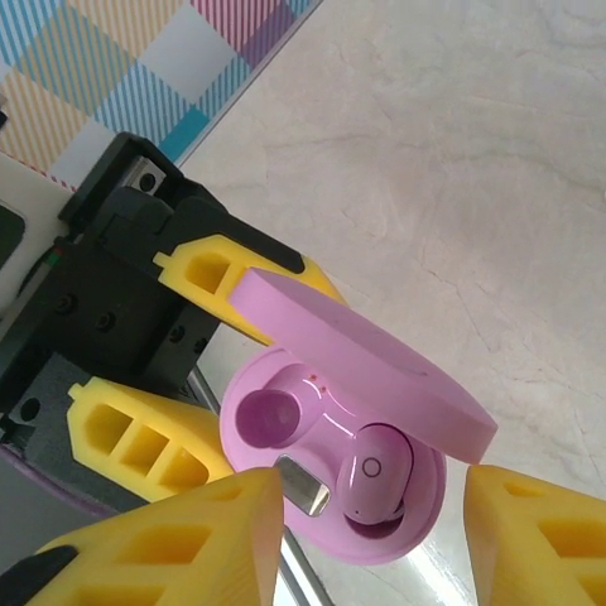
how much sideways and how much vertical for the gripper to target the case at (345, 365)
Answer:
0.5 cm left, then 2.7 cm up
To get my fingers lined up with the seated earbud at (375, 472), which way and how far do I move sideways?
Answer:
0.1 cm right
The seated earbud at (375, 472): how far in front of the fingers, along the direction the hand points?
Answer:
1.1 cm
